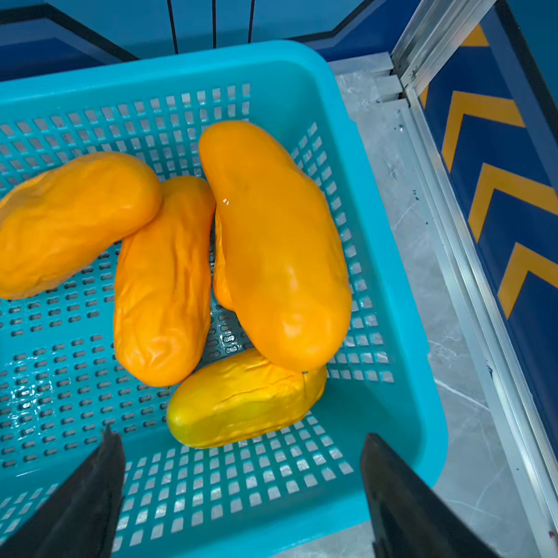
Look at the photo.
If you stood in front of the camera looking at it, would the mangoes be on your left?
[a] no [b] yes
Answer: a
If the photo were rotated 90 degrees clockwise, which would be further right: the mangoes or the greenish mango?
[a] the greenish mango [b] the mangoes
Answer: b
